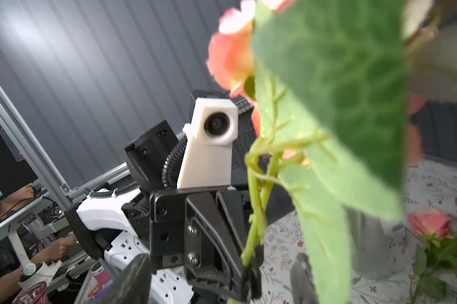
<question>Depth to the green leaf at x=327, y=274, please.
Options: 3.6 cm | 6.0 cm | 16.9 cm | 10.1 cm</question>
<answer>6.0 cm</answer>
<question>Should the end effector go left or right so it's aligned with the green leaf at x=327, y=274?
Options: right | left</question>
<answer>right</answer>
